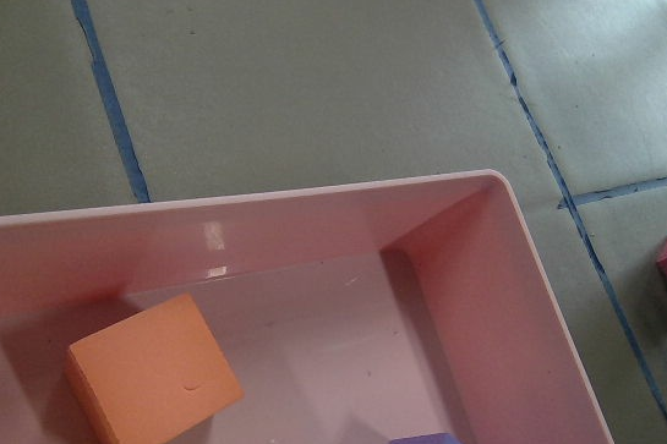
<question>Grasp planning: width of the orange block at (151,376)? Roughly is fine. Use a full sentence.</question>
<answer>The orange block at (151,376) measures 7 cm across.</answer>
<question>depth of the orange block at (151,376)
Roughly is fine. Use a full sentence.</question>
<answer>From where the picture was taken, the orange block at (151,376) is about 27 cm away.</answer>
